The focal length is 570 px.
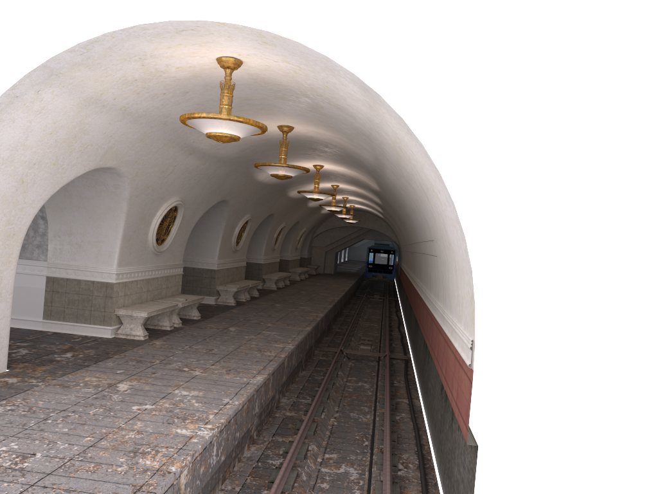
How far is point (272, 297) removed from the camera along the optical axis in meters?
19.1

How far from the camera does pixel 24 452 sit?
4.87 meters

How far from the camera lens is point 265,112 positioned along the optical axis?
9.15 meters

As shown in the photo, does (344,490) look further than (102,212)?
No

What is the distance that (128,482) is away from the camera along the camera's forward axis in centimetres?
447

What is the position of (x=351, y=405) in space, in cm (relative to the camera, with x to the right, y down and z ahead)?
(45, 311, 1120)

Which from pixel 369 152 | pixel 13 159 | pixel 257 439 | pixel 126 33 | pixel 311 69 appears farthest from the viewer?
pixel 369 152

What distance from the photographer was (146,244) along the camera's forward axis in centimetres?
1115

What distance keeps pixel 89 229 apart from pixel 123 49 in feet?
16.1

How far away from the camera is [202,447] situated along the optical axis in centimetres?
541

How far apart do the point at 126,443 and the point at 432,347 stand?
5.47 meters

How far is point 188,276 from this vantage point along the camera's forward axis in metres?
16.1

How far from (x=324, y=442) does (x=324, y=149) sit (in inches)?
240

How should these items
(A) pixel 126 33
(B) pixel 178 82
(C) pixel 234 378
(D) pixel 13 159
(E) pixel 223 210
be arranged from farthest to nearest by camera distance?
1. (E) pixel 223 210
2. (C) pixel 234 378
3. (B) pixel 178 82
4. (D) pixel 13 159
5. (A) pixel 126 33

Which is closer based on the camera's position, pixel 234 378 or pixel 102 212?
pixel 234 378

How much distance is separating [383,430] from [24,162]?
644 cm

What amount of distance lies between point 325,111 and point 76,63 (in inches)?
134

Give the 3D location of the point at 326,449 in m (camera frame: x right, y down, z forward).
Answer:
(-0.03, 3.09, 8.72)

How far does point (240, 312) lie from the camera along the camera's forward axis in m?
14.7

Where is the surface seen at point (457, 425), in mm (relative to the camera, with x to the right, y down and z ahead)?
(1474, 2050, 6550)

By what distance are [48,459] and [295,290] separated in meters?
17.8

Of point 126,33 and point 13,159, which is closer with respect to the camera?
point 126,33

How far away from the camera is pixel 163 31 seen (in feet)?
18.7
